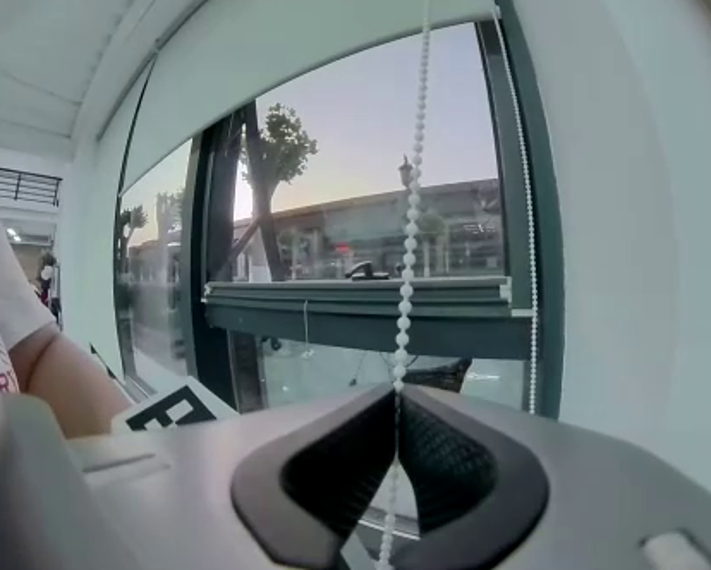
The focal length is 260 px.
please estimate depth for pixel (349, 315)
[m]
Relative to the camera, pixel (349, 315) sits at a depth of 0.498 meters.
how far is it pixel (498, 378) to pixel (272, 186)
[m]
Taking depth into account, pixel (498, 378) and pixel (272, 186) are 0.698 meters apart.
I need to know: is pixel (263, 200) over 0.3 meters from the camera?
Yes
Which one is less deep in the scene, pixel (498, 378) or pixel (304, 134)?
Looking at pixel (498, 378) and pixel (304, 134), the camera sits closer to pixel (498, 378).
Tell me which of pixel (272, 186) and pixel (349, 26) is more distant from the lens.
Of pixel (272, 186) and pixel (349, 26), the more remote from the camera is pixel (272, 186).
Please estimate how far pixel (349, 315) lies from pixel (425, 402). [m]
Pixel (349, 315) and pixel (425, 402) are 0.413 meters apart.
